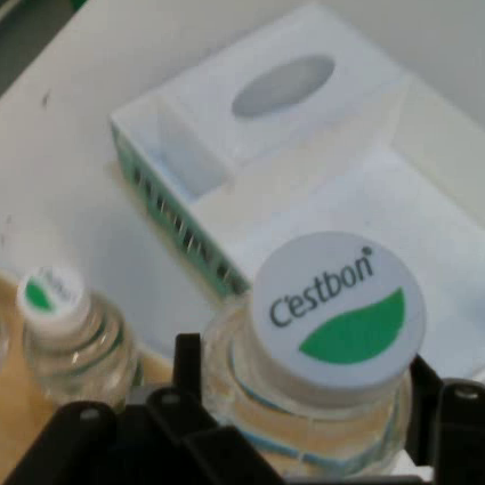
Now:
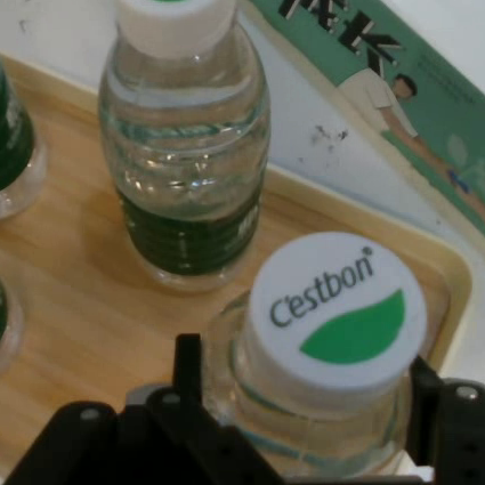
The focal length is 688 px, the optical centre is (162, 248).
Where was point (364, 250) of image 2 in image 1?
moved
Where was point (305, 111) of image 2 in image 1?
[196, 311]
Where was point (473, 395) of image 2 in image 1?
on the gripper
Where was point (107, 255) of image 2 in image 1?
[46, 415]
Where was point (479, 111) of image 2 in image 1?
hidden
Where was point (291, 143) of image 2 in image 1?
hidden
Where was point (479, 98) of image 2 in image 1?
hidden
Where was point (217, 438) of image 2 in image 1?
on the gripper
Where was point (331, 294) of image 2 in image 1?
moved
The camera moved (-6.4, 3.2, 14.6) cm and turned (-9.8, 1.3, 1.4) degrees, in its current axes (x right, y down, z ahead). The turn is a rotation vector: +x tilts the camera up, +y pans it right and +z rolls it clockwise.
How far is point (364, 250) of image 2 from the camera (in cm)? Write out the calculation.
Match in image 1: it moved, so can't triangulate
Depth ≈ 14.3 cm
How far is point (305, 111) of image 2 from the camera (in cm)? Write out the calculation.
Match in image 1: (196, 311)
Lens distortion: small
Corrected for the turn = (196, 311) rotated by (9.8, -1.3, -1.4) degrees = (180, 192)
Parallax in x = 180 - 305 = -125 px
Pixels from centre = 180 - 162 = 18 px
Depth = (focal length × move right - pixels from centre × move ahead) / parallax = (688 × (-6.4) - 18 × 14.6) / (-125) = (-4403.2 - 262.8) / (-125) = -4666 / (-125) = 37.3 cm
